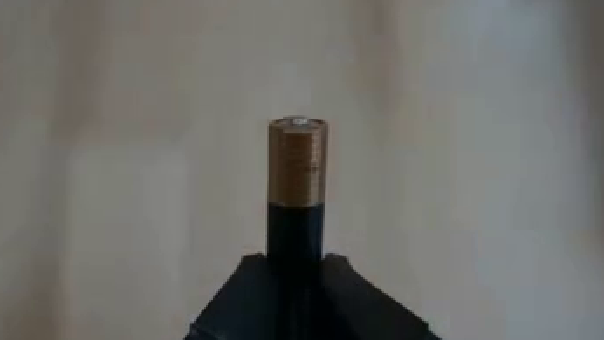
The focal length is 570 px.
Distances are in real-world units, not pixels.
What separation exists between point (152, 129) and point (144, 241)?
39 mm

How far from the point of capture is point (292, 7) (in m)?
0.226

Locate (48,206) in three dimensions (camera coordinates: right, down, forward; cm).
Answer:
(-8.1, 1.2, 17.2)

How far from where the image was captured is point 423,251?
0.744 ft

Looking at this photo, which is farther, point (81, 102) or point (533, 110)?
point (533, 110)

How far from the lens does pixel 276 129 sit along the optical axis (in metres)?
0.091

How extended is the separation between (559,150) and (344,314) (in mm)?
219

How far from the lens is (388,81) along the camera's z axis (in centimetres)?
23.8

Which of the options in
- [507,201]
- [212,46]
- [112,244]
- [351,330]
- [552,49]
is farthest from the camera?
[552,49]

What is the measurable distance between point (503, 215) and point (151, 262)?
149mm

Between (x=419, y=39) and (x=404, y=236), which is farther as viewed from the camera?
(x=419, y=39)

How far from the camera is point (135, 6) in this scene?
19.9 centimetres

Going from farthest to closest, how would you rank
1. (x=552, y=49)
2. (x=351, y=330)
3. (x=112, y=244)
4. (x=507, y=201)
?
(x=552, y=49), (x=507, y=201), (x=112, y=244), (x=351, y=330)

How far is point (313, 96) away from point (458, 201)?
0.242ft

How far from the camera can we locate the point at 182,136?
196mm

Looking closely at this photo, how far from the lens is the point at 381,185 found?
22.5 centimetres

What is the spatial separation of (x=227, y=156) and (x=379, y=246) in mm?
68

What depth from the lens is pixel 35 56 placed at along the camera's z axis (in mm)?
180

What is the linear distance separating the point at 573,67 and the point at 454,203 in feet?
0.332

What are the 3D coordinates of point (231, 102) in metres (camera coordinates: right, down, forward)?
(-0.026, -0.025, 0.207)

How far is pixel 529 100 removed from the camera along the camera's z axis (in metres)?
0.268

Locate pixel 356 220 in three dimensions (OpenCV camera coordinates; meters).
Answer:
(0.020, 0.019, 0.218)

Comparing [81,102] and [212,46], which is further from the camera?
[212,46]
